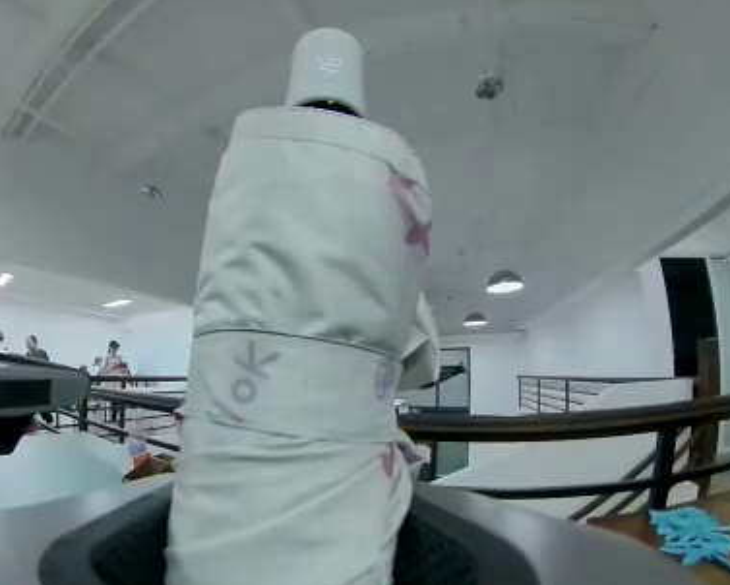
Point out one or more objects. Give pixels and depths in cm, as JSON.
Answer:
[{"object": "umbrella", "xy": [306, 363], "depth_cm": 7.0}]

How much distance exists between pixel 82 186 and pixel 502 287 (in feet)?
18.21

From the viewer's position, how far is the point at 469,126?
3017 millimetres

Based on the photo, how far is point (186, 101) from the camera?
220.2 cm

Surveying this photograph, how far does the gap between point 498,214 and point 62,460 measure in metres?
5.17

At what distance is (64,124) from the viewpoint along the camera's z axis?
5.687 feet

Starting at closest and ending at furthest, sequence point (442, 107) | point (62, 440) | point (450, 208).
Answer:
point (62, 440) < point (442, 107) < point (450, 208)

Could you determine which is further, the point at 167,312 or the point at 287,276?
the point at 167,312

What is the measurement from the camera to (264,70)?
2.19 m

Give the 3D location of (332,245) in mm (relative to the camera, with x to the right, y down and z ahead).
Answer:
(-8, -13, 78)

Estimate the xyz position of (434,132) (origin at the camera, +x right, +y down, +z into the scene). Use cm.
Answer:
(79.9, -170.1, 309.2)

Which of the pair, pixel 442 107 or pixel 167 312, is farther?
pixel 167 312

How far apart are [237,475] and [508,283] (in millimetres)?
4615

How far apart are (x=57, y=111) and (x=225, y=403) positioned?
3.60m

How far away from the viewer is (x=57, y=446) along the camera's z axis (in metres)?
0.75

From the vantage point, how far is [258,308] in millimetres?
70

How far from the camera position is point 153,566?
0.05 metres

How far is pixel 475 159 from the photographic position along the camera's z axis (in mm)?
3440
